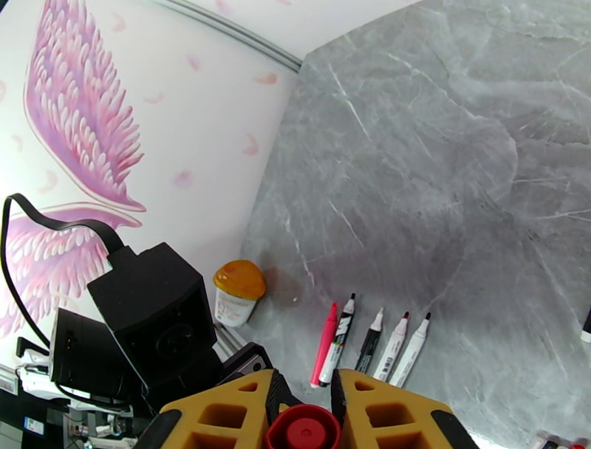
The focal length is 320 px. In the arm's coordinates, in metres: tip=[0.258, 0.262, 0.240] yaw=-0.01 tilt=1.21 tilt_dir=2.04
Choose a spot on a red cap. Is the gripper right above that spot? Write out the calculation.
Red cap: at (306, 426)
Where the gripper would land: (505, 356)
Offset right in the image: about 0.009 m (measured in the arm's xy plane; from this camera angle, the point appears left of the landing spot)
Offset up in the image: about -0.014 m
Image right, in the arm's axes = (cos(yaw), sin(yaw)) = (cos(-0.01), sin(-0.01)) = (1.000, -0.010)
Image up, in the arm's axes = (-sin(yaw), cos(yaw)) = (0.010, 1.000)
Move = offset right * image right + offset up * image up = 0.009 * (1.000, -0.010) + (-0.014) * (0.010, 1.000) = (0.009, -0.014) m
Goal = tip + move = (0.258, 0.262) + (0.009, -0.014) = (0.267, 0.248) m
Length of the move = sqrt(0.009^2 + (-0.014)^2) = 0.017 m
Lined up (within 0.02 m)? 0.017 < 0.02, so yes
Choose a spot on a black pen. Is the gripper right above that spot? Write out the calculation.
Black pen: at (368, 348)
Where the gripper would land: (505, 356)
Offset right in the image: about -0.159 m
Offset up in the image: about 0.038 m
Image right, in the arm's axes = (cos(yaw), sin(yaw)) = (cos(-0.01), sin(-0.01)) = (1.000, -0.010)
Image up, in the arm's axes = (-sin(yaw), cos(yaw)) = (0.010, 1.000)
Move = offset right * image right + offset up * image up = -0.159 * (1.000, -0.010) + 0.038 * (0.010, 1.000) = (-0.159, 0.040) m
Goal = tip + move = (0.258, 0.262) + (-0.159, 0.040) = (0.099, 0.302) m
Length of the move = sqrt((-0.159)^2 + 0.040^2) = 0.164 m
Lined up (within 0.02 m)? 0.164 >= 0.02, so no
